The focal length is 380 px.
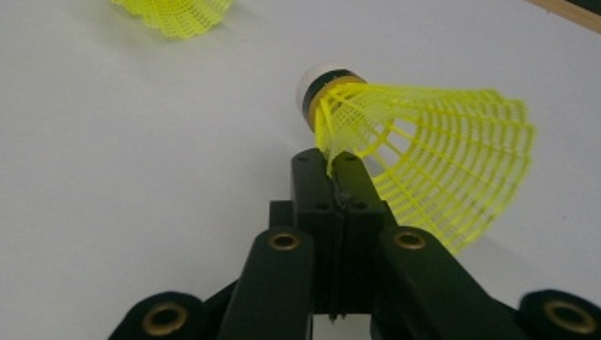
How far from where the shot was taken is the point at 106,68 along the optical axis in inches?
7.45

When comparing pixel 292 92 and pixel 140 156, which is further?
pixel 292 92

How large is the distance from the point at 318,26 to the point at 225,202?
5.75 inches

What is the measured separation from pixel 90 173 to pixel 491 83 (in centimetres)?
23.1

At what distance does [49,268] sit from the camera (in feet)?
0.422

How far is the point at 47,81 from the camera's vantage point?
178 millimetres

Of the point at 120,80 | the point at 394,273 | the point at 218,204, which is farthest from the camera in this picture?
the point at 120,80

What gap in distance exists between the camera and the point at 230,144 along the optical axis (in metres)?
0.174

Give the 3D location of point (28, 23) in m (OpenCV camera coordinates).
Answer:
(-0.151, -0.081, 0.200)

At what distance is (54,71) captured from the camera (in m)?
0.182

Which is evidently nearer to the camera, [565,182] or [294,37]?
[565,182]

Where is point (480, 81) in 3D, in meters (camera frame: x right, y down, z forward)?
(0.114, -0.056, 0.238)

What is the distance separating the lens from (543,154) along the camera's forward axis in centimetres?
20.6

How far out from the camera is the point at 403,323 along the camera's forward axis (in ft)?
0.221

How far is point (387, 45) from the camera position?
244 mm

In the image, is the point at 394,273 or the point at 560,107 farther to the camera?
the point at 560,107

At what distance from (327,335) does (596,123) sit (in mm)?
217

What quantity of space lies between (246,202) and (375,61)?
13.0 centimetres

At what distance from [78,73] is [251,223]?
0.395 ft

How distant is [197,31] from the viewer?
21.8cm

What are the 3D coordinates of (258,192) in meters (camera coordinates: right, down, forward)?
(-0.018, 0.009, 0.161)

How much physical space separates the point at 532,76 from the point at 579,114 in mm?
37

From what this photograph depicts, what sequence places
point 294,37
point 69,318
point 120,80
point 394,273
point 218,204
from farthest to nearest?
point 294,37, point 120,80, point 218,204, point 69,318, point 394,273
